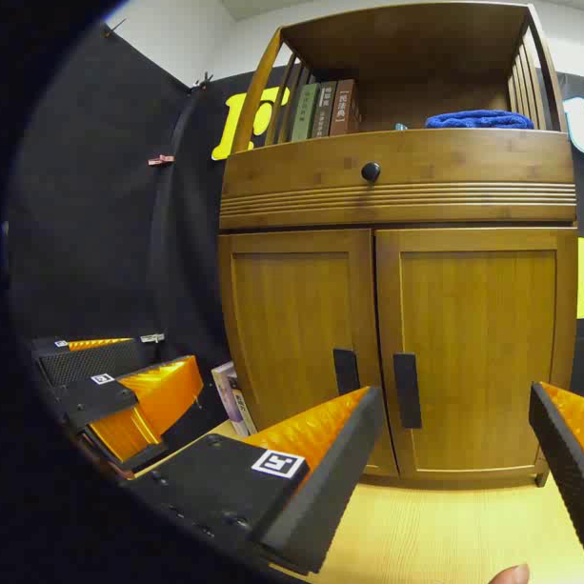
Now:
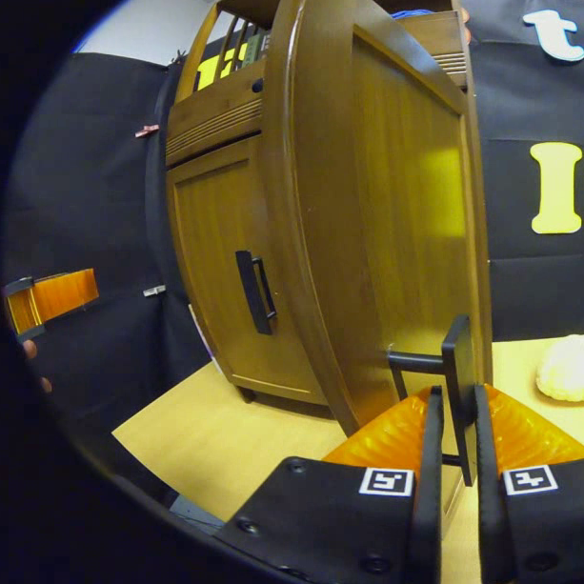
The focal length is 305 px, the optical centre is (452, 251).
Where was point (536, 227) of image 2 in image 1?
hidden
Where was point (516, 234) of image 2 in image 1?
hidden
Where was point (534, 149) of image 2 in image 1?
hidden
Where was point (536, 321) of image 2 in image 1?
hidden
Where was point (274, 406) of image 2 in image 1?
hidden
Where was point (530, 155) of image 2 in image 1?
hidden
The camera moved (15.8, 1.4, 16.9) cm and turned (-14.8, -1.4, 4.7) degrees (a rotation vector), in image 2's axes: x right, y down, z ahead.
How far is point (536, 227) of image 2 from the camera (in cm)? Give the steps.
Match in image 1: hidden, so can't triangulate
Depth by eye: about 97.3 cm
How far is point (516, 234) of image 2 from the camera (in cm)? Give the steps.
Match in image 1: hidden, so can't triangulate
Depth by eye: about 97.9 cm
